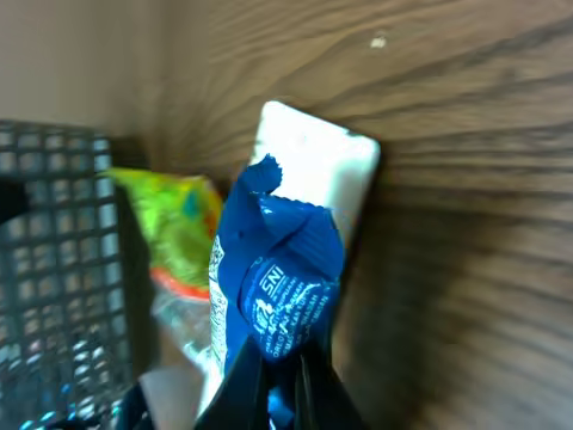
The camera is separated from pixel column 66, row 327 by 46.0 cm.
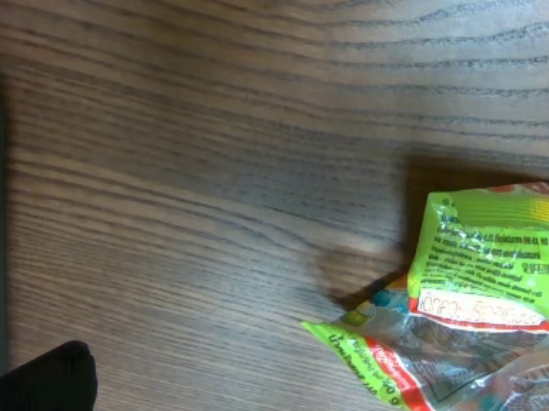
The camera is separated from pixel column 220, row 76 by 19.7 cm.
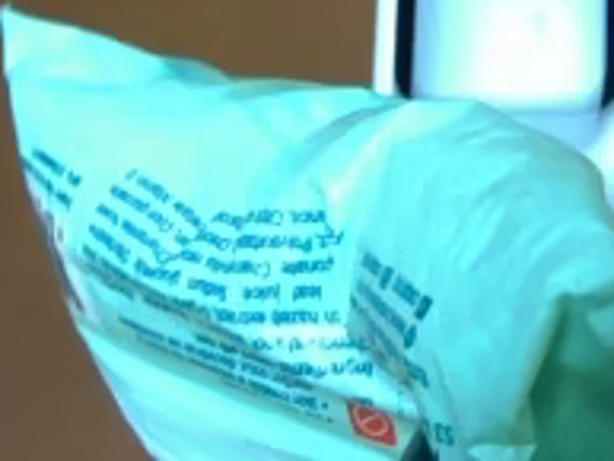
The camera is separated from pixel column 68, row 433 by 40.1 cm.
